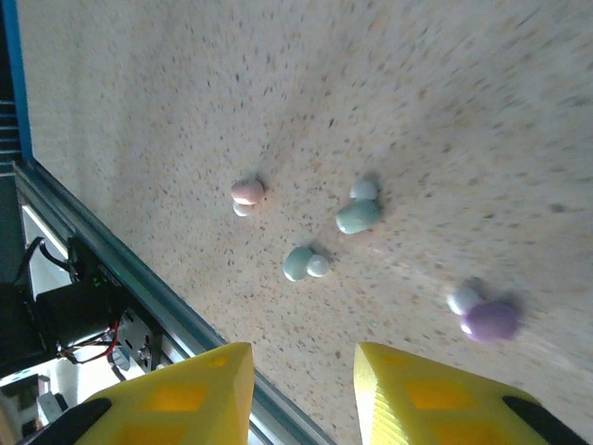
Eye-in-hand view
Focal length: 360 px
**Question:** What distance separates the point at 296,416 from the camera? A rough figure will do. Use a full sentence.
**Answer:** From the look of it, the point at 296,416 is 253 millimeters from the camera.

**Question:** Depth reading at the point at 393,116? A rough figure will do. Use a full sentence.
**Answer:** The camera is separated from the point at 393,116 by 162 millimeters.

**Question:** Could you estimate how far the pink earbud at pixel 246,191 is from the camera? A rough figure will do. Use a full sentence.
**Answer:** The distance between the camera and the pink earbud at pixel 246,191 comes out to 216 millimeters.

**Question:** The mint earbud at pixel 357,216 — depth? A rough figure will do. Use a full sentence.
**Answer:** The range from the camera to the mint earbud at pixel 357,216 is 171 millimeters.

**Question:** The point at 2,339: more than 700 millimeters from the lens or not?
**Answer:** No.

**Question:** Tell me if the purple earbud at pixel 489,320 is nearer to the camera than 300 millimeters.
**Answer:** Yes.

